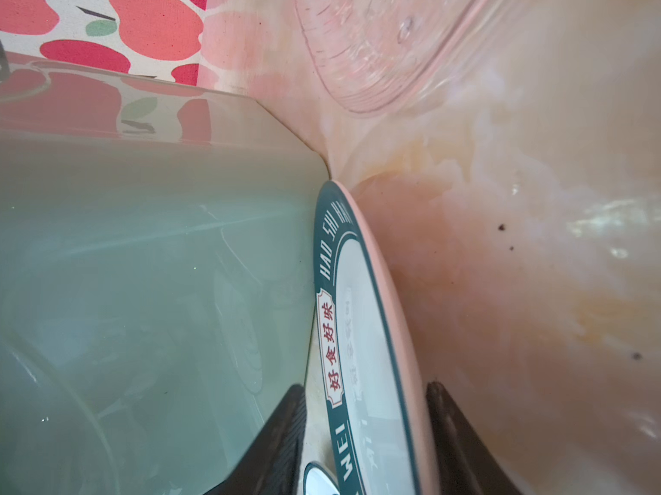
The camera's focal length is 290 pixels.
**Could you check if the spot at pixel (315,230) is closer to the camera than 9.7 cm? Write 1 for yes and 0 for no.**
0

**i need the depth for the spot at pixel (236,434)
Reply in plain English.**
Relative to the camera, the spot at pixel (236,434) sits at a depth of 26.3 cm.

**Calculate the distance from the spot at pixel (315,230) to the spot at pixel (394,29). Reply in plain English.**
The straight-line distance between the spot at pixel (315,230) and the spot at pixel (394,29) is 11.1 cm.

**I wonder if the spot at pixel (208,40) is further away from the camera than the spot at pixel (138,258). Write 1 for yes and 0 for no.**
1

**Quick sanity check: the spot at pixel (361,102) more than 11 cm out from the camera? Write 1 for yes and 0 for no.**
1

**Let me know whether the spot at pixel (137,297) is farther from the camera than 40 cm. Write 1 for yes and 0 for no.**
0

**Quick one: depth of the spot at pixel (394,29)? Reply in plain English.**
The photo places the spot at pixel (394,29) at a depth of 11.8 cm.

